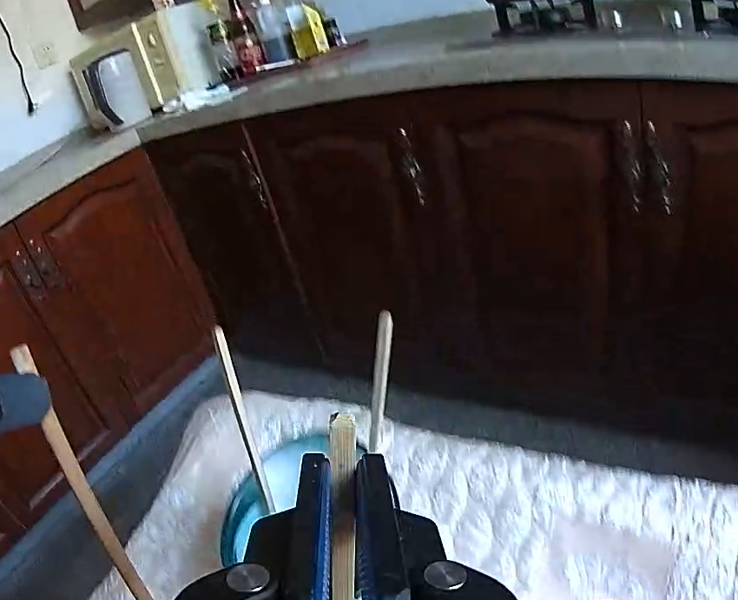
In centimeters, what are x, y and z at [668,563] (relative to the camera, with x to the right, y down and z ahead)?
(21.7, 18.1, 30.3)

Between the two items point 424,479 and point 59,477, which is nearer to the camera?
point 424,479

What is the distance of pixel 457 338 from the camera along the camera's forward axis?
3.797ft

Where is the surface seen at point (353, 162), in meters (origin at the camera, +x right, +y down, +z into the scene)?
(-0.028, -0.270, 1.033)

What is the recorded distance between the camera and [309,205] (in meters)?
1.158

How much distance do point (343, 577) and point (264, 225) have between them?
1204mm

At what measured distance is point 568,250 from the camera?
0.899 metres

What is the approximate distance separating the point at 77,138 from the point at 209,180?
0.615m

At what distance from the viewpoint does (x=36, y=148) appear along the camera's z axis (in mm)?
1514

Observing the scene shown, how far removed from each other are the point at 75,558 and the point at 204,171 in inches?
41.26

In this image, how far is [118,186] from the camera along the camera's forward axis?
127.0cm

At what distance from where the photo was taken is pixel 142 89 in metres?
1.385

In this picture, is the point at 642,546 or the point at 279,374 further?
the point at 279,374

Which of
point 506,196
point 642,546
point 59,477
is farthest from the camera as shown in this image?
point 59,477

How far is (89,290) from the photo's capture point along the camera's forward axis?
4.033 feet

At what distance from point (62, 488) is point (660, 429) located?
4.806 feet

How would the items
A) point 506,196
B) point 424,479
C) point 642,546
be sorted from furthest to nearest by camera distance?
1. point 506,196
2. point 424,479
3. point 642,546

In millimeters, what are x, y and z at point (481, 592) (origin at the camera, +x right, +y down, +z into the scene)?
(18, 45, 73)

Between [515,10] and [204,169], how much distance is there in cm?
81.3

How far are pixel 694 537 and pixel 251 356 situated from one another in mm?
1459

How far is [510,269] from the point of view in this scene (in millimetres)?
990

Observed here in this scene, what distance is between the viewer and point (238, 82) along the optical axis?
1285 mm

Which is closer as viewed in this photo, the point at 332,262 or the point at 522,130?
the point at 522,130
